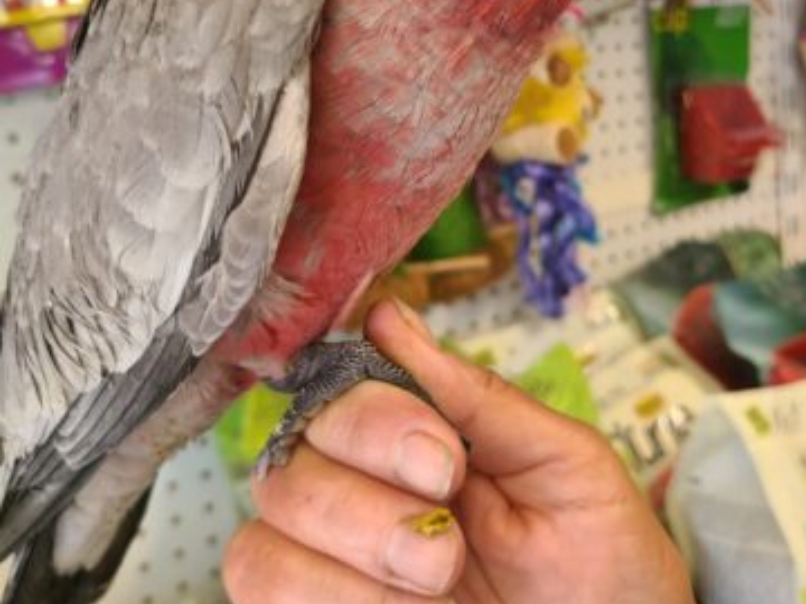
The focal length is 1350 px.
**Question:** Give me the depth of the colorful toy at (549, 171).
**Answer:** 75.4cm

